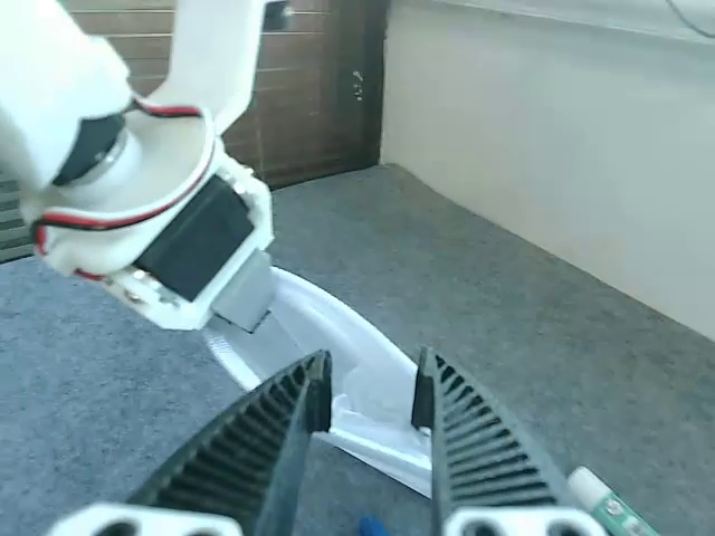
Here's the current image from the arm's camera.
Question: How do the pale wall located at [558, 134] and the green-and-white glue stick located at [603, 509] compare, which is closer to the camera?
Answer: green-and-white glue stick

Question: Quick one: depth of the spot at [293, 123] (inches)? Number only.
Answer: 29.5

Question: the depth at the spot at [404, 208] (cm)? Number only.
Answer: 67.6

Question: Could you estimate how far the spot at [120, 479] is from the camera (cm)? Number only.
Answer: 32.9

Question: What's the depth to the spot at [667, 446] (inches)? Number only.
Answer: 14.4

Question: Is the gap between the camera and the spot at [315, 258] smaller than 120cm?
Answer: yes

